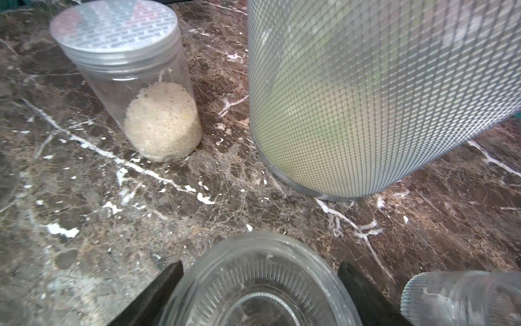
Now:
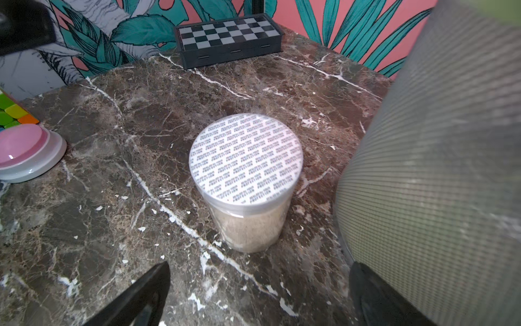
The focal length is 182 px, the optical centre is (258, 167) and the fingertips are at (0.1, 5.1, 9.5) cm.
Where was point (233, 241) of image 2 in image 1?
[148, 152]
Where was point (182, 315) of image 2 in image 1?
[96, 220]
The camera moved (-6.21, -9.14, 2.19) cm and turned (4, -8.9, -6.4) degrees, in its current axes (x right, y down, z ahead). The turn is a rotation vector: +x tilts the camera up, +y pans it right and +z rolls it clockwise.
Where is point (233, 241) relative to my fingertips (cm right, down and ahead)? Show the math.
Same point in image 1: (148, 152)
Lens distortion: small
With the camera's turn undone = (148, 152) rotated by (-4, 8.9, 6.4) degrees = (185, 156)
Parallax in y = 156 - 241 = -85 px
Pixels from centre = 156 - 167 = -11 px
Depth = (focal length * move down - pixels from centre * move ahead) / parallax = (182 * (-9.14) - (-11) * 2.19) / (-85) = (-1663.48 - (-24.09)) / (-85) = -1639.39 / (-85) = 19.3 cm
Right of the camera: about -2.6 cm
Down from the camera: about 7.3 cm
From the fingertips = (right, down, depth) - fingertips = (-2.6, 7.3, 19.3) - (0.1, 5.1, 9.5) = (-2.7, 2.2, 9.8) cm
Is that point where the fingertips would close? no
